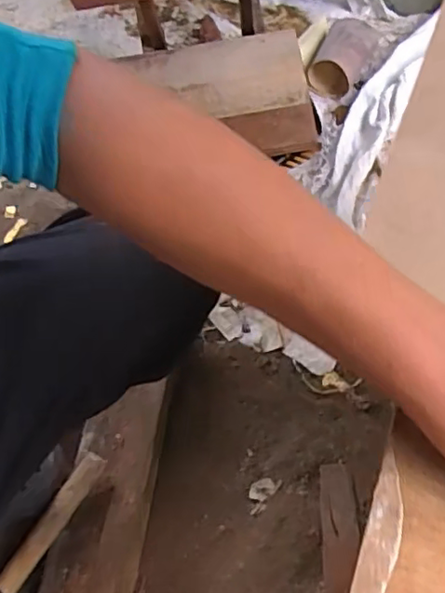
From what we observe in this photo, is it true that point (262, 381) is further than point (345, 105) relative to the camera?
No

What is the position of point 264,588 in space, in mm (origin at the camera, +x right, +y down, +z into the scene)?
(53, 345, 732)

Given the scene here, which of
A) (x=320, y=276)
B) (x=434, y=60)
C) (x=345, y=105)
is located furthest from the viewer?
(x=345, y=105)

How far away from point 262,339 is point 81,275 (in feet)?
1.43

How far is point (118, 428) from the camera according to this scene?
81.2cm

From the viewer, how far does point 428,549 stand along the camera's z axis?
9.15 inches

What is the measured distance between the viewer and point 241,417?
852 millimetres

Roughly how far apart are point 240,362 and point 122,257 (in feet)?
1.37

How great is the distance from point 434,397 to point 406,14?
1.27 m

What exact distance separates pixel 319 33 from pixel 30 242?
2.841ft

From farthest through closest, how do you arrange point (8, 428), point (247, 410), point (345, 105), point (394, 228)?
point (345, 105) > point (247, 410) > point (8, 428) > point (394, 228)

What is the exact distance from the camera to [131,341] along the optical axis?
53.6cm

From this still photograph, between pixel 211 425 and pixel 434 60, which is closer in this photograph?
pixel 434 60

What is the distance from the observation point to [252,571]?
0.74 m

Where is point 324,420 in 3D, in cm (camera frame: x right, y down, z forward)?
(14.3, 17.0, 82.1)

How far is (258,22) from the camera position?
1.09 meters

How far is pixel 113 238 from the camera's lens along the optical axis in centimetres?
51.3

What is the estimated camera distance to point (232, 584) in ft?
2.43

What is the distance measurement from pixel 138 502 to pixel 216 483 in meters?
0.12

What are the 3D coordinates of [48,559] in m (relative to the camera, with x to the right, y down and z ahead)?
(-0.202, 0.308, 0.748)

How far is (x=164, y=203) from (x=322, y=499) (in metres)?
0.63

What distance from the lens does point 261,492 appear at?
79.5cm

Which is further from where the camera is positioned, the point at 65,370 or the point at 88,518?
the point at 88,518
